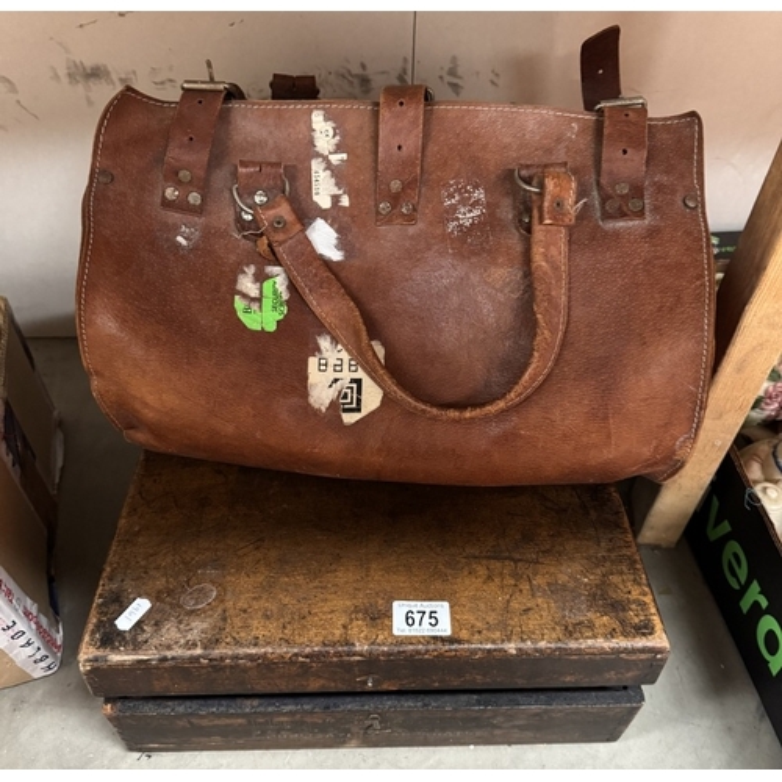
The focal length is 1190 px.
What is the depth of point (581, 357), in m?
0.871
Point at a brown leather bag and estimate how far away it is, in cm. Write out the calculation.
Location: (401, 282)
Endpoints: (82, 268), (710, 296)
Span in pixels = √((710 − 82)² + (296 − 268)²) = 629 px
Physical span ≈ 45.5 cm
Depth = focal length × physical span / span in pixels = 1190 × 45.5 / 629 = 86.1 cm
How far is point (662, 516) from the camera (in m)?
1.100
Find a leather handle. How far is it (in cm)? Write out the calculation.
Location: (355, 326)
Endpoints: (299, 291), (565, 297)
Span in pixels = √((565 − 299)² + (297 − 291)²) = 266 px
Physical span ≈ 18.8 cm
Depth = focal length × physical span / span in pixels = 1190 × 18.8 / 266 = 84.1 cm
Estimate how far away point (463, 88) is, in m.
1.073
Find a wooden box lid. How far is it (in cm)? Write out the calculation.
Location: (346, 584)
Endpoints: (102, 584), (651, 593)
Span in pixels = √((651 − 102)² + (593 − 584)²) = 549 px
Physical span ≈ 41.6 cm
Depth = focal length × physical span / span in pixels = 1190 × 41.6 / 549 = 90.2 cm
